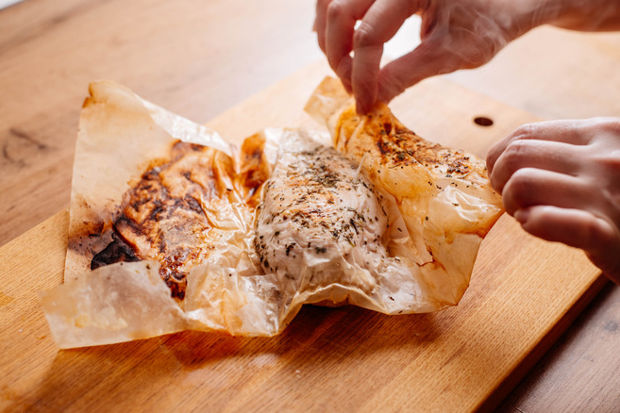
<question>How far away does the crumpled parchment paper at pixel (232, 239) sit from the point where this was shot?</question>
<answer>0.668 m</answer>
